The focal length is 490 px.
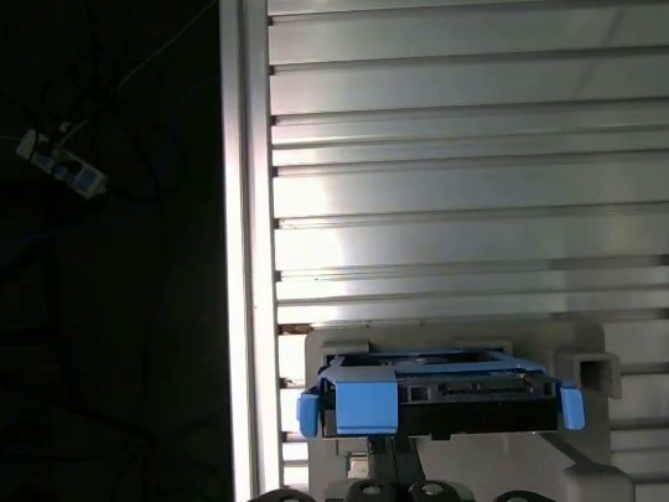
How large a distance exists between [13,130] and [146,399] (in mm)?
743

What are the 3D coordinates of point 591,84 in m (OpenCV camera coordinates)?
(0.194, -0.125, 0.363)

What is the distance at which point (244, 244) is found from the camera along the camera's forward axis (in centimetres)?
37.2

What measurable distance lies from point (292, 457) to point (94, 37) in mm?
1278

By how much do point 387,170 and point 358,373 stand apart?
7.33 inches

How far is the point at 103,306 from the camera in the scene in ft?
3.98

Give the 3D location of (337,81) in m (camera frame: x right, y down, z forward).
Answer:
(0.003, -0.129, 0.378)

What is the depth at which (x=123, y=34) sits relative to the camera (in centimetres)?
126.9

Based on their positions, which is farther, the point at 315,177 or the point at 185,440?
the point at 185,440

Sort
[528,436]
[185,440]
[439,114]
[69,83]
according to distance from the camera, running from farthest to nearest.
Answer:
[69,83], [185,440], [439,114], [528,436]

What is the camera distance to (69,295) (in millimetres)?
1218

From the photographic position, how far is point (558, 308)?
1.151 ft

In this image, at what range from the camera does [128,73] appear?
1258mm

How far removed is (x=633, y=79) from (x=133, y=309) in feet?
3.75

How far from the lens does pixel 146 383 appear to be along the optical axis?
1193 millimetres

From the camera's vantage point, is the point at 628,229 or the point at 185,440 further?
the point at 185,440

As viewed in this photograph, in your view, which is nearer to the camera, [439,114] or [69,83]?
[439,114]

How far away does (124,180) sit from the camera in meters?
1.24

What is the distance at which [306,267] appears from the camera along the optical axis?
0.37m

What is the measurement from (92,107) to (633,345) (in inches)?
50.98

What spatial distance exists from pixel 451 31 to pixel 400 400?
29.3cm

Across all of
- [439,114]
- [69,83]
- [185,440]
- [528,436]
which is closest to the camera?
[528,436]

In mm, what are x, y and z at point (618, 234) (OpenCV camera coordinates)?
(211, -12, 352)
